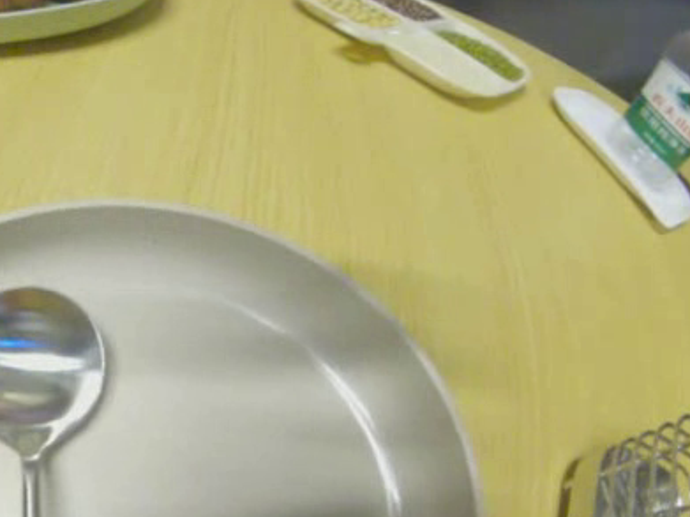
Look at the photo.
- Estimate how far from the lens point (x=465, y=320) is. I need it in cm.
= 24.2
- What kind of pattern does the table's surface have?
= It has a light wood-grain pattern with fine streaks.
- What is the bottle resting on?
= The bottle is on a narrow white tray.
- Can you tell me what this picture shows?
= It shows a pale wooden table with a spoon in a large silvery round dish, a divided dish of grains or beans, a bottle on a white tray, and a metal wire object in the corner.
